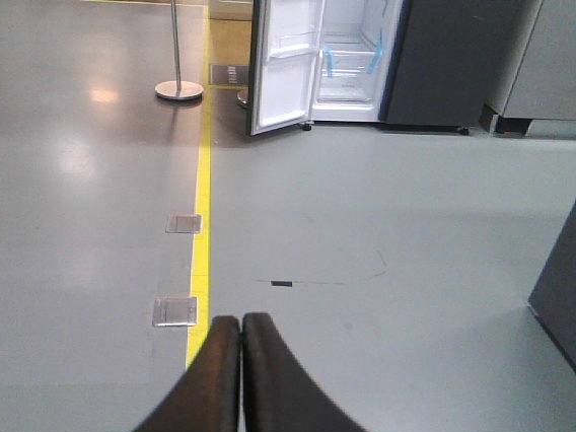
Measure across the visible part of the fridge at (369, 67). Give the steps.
Physical size ≈ 118.7 cm
Edge pixels: (249, 67), (496, 67)
Apparent size = 496 − 249 = 247 px
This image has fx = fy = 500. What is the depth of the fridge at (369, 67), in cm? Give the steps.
Depth = focal length × physical size ÷ apparent size = 500 × 118.7 ÷ 247 = 240.3 cm
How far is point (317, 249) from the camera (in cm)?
166.2
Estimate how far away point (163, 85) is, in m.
2.893
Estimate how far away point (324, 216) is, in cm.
183.6
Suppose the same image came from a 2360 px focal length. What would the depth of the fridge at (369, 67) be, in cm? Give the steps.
Depth = focal length × physical size ÷ apparent size = 2360 × 118.7 ÷ 247 = 1134.1 cm
